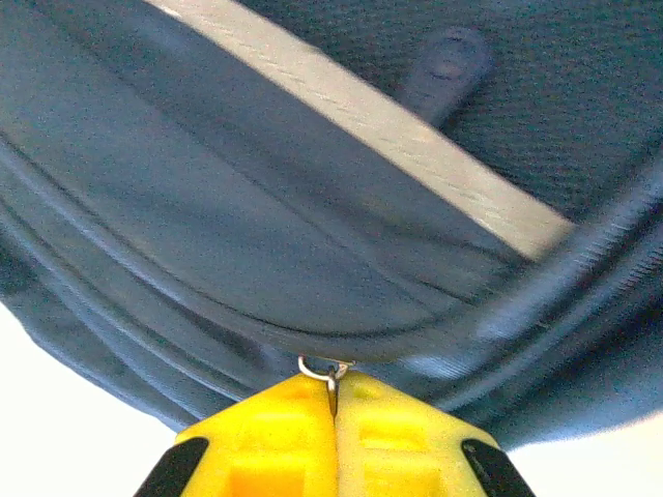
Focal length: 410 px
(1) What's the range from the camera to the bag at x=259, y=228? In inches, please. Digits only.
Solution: 3.8
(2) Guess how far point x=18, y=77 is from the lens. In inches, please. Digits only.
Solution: 4.1
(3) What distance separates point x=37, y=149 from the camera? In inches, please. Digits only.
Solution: 4.3
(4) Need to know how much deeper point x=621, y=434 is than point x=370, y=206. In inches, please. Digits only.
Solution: 2.9
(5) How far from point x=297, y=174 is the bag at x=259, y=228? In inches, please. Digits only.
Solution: 0.6
